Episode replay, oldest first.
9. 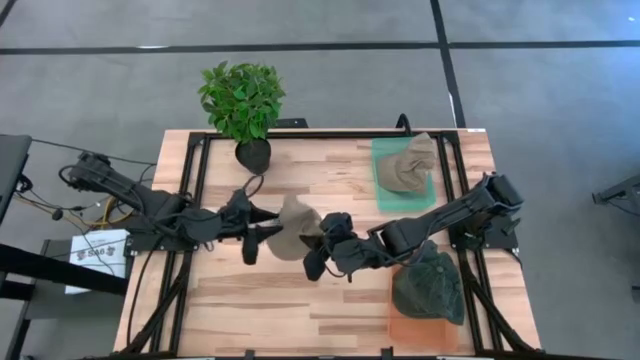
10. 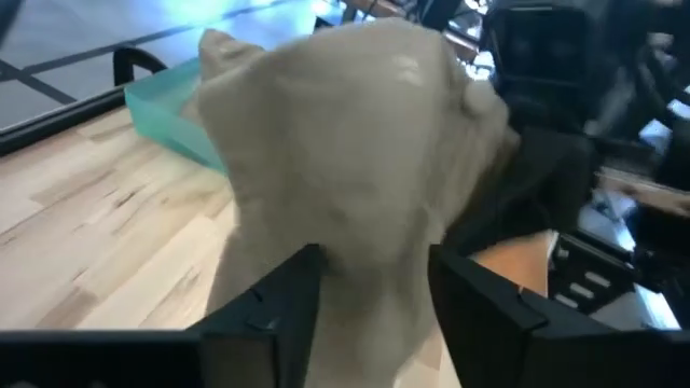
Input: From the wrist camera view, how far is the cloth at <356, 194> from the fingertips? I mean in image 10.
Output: Roughly 2.3 centimeters
